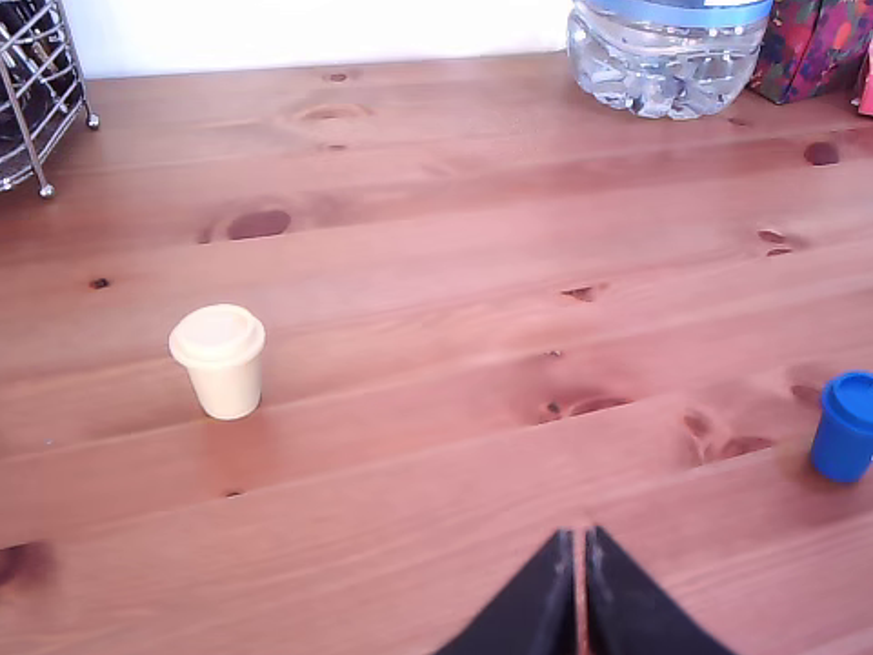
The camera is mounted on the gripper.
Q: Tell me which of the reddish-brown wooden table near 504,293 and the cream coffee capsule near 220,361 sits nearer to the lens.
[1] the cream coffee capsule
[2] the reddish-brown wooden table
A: 1
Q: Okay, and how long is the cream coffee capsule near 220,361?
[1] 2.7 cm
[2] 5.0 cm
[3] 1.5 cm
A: 2
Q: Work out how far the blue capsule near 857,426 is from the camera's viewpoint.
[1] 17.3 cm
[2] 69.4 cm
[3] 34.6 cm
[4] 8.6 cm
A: 3
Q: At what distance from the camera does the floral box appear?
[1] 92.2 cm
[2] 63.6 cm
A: 2
